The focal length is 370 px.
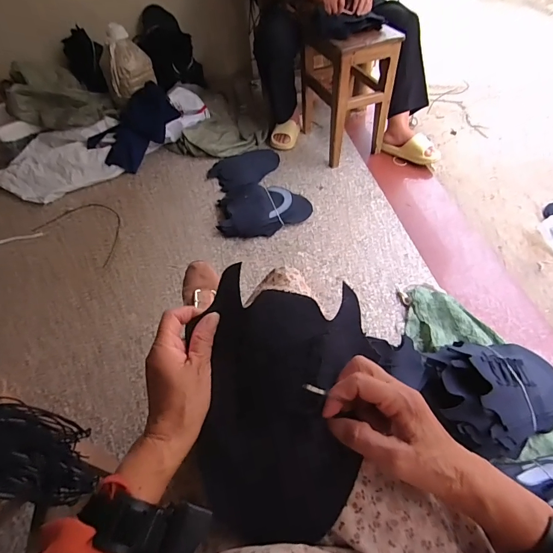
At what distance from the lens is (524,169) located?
1.645 meters

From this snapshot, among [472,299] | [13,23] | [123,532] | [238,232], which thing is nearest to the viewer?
[123,532]

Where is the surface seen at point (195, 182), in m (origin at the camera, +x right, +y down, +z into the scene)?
(-0.308, -0.358, 1.411)

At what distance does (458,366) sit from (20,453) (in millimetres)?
779

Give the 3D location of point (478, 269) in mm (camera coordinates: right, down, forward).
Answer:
(587, -21, 1068)

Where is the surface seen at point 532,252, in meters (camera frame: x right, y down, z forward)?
(0.817, -0.078, 1.177)

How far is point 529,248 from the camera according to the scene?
1187 millimetres

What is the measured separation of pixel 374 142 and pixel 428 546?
1.396 metres

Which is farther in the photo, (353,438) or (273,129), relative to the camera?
(273,129)

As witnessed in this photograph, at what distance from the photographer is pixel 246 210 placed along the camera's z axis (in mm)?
1195

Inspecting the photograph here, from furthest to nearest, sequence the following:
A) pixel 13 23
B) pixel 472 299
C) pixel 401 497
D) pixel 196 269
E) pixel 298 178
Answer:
pixel 13 23, pixel 298 178, pixel 472 299, pixel 196 269, pixel 401 497

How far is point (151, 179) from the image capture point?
1.444 meters

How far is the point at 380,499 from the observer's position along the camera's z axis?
31.3cm

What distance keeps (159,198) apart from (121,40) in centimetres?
65.3

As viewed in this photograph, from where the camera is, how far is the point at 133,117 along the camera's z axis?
152.0 centimetres

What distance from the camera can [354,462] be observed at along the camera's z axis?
321mm

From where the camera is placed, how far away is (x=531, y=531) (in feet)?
0.891

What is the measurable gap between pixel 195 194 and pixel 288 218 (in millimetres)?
382

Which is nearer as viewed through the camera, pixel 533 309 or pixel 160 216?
pixel 533 309

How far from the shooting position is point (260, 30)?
134.3 cm

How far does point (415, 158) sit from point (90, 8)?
5.828 ft

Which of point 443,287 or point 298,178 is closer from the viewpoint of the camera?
point 443,287

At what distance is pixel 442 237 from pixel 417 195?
9.18 inches
